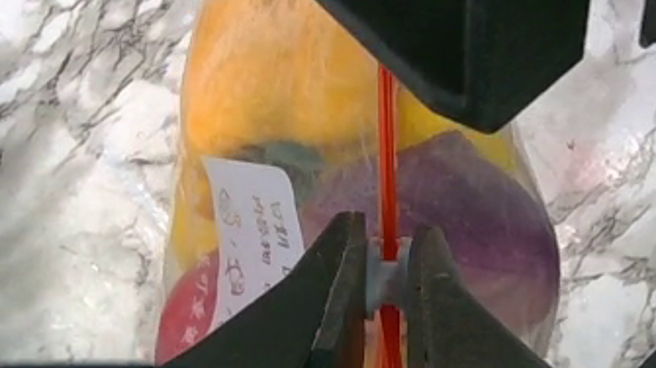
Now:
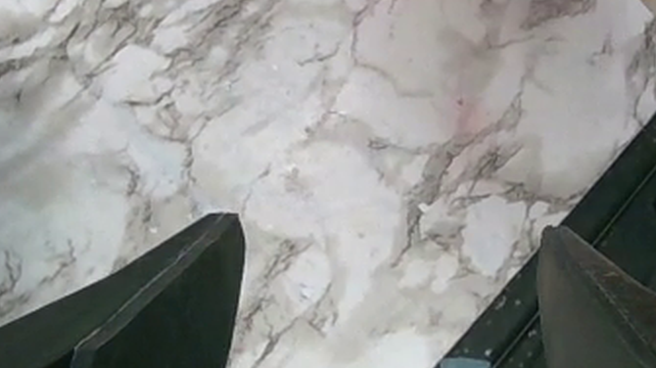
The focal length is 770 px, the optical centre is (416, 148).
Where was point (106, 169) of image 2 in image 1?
[110, 252]
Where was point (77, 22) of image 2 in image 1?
[68, 51]
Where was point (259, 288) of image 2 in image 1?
out of view
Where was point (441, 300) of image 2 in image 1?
out of view
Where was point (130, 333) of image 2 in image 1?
on the gripper
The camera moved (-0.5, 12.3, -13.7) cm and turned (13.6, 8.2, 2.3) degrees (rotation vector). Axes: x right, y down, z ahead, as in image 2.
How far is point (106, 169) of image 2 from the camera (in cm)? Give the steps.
In image 1: (110, 252)
Lens distortion: small
Without the rotation = (110, 252) rotated by (-13.6, -8.2, -2.3) degrees = (-45, 481)
Shift in y = 481 − 169 = 312 px
Pixels from centre = 481 − 148 = 333 px
Depth = (focal length × move down − pixels from centre × move ahead) / shift = (770 × 12.3 − 333 × (-13.7)) / 312 = (9471 − (-4562.1)) / 312 = 14033.1 / 312 = 45.0 cm
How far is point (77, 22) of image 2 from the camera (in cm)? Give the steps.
In image 1: (68, 51)
Lens distortion: small
Without the rotation = (68, 51) rotated by (-13.6, -8.2, -2.3) degrees = (-76, 252)
Shift in y = 252 − 22 = 230 px
Pixels from centre = 252 − 148 = 104 px
Depth = (focal length × move down − pixels from centre × move ahead) / shift = (770 × 12.3 − 104 × (-13.7)) / 230 = (9471 − (-1424.8)) / 230 = 10895.8 / 230 = 47.4 cm
